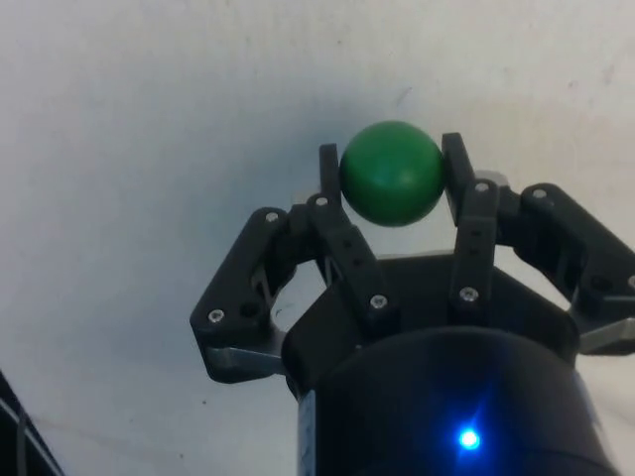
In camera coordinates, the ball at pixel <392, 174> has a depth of 20.6 centimeters.
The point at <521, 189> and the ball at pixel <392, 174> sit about 15.9 centimeters from each other.
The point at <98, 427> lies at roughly 51.9 centimeters from the camera.
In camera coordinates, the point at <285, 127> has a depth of 32.1 centimeters.
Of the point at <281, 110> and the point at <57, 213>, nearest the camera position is the point at <281, 110>.
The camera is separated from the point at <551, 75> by 29.4 centimeters.
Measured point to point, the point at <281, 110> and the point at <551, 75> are 13.4 centimeters apart.
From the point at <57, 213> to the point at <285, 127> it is 15.5 centimeters.
